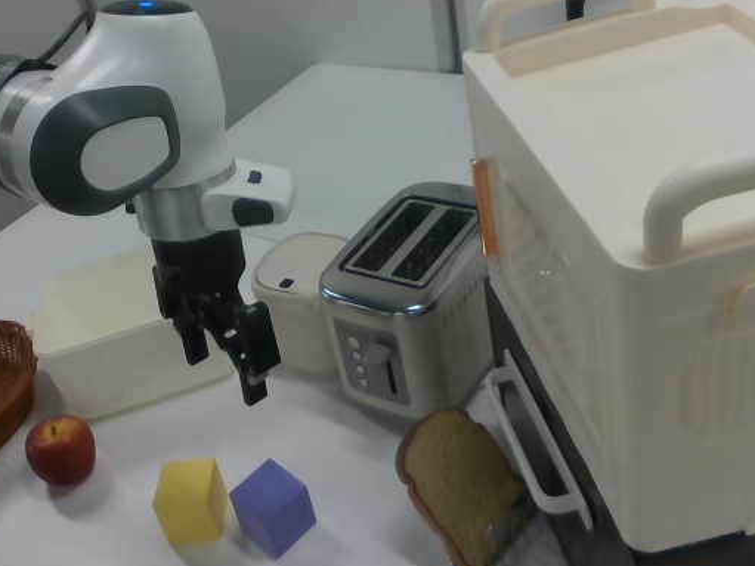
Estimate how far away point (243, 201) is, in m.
0.70
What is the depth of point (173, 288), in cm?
74.1
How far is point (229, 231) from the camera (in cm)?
73.4
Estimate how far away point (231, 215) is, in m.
0.70
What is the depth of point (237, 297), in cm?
75.1
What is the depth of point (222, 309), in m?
0.74
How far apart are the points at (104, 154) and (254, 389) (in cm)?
26.6
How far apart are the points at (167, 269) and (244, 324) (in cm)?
7.8
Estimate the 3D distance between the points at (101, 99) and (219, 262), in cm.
18.2
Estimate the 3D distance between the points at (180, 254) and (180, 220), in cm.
3.5
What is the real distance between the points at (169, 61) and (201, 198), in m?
0.11
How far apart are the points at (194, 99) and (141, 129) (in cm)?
5.9
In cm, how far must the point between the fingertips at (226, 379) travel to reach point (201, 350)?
4.5
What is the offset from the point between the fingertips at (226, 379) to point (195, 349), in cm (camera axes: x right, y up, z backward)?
-3.1, 2.4, -2.4
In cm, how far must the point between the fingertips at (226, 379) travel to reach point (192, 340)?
5.0
